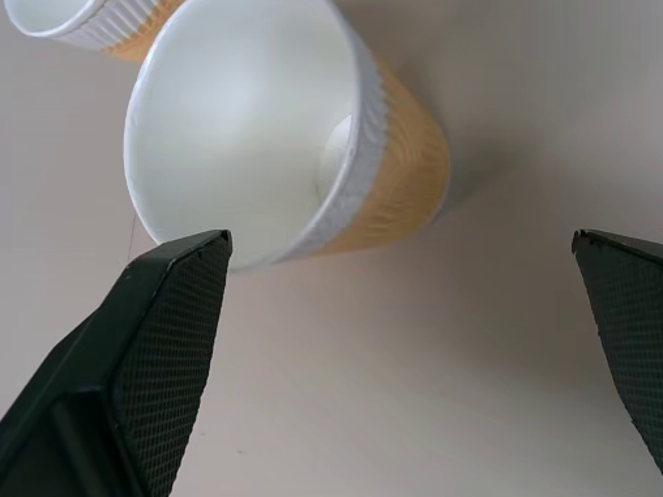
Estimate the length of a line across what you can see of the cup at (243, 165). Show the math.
True size ~ 7.3 cm
Endpoints: (157, 241), (371, 55)
Size in pixels = sqrt((371 - 157)**2 + (241 - 55)**2) = 284 px
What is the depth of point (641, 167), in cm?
15.3
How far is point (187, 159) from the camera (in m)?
0.152
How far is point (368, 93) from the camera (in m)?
0.110
